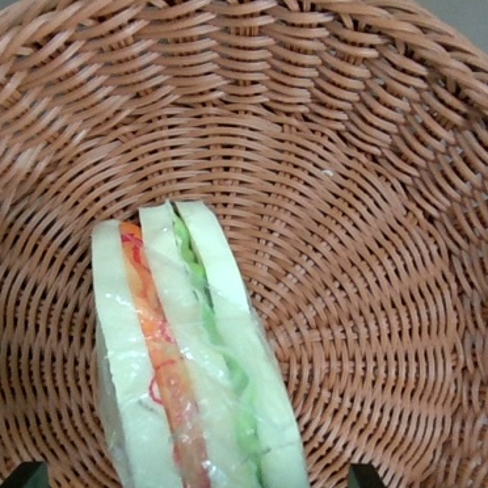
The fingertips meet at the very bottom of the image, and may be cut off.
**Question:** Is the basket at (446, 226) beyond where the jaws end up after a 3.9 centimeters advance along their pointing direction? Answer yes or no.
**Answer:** Yes.

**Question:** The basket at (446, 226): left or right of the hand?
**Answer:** Right.

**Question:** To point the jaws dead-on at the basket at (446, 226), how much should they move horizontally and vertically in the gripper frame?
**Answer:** Right: 10.1 centimeters, then up: 7.8 centimeters.

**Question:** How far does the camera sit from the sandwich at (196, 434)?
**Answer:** About 13.9 centimeters.

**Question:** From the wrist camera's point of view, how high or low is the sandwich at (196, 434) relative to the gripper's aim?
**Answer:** Up: 2.2 centimeters.

